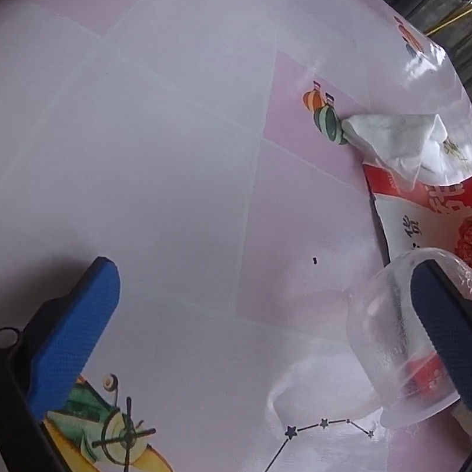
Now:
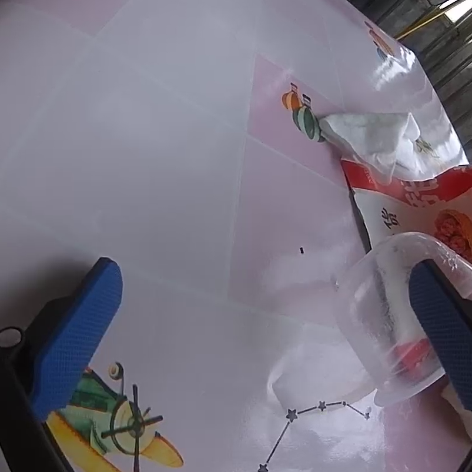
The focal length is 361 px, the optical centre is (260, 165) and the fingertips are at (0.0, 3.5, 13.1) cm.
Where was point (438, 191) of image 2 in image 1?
[463, 197]
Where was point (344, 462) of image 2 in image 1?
out of view
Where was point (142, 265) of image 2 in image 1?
[143, 273]
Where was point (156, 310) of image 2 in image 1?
[155, 322]
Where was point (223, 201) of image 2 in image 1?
[233, 209]
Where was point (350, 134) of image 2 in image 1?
[373, 136]
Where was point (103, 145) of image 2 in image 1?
[108, 150]
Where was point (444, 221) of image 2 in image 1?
[468, 228]
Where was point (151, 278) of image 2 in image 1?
[152, 287]
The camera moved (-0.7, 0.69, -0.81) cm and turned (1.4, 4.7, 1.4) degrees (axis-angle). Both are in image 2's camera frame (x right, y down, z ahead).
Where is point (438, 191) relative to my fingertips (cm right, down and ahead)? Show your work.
Match in image 1: (463, 197)
Lens distortion: too large to triangulate
Depth by eye ≈ 29.8 cm
Right of the camera ≈ 16.1 cm
Down from the camera ≈ 2.4 cm
Offset = (right, down, depth) − fingertips = (16.1, 2.4, 29.8) − (0.0, 3.5, 13.1) = (16.1, -1.1, 16.7) cm
Would the fingertips close on that exact spot? no
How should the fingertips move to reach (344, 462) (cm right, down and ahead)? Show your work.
Match in image 1: out of view, so can't triangulate
Depth by eye ≈ 11.7 cm
Right of the camera ≈ 3.7 cm
Down from the camera ≈ 13.3 cm
Offset = (right, down, depth) − fingertips = (3.7, 13.3, 11.7) − (0.0, 3.5, 13.1) = (3.7, 9.8, -1.4) cm
Would the fingertips close on that exact spot? no
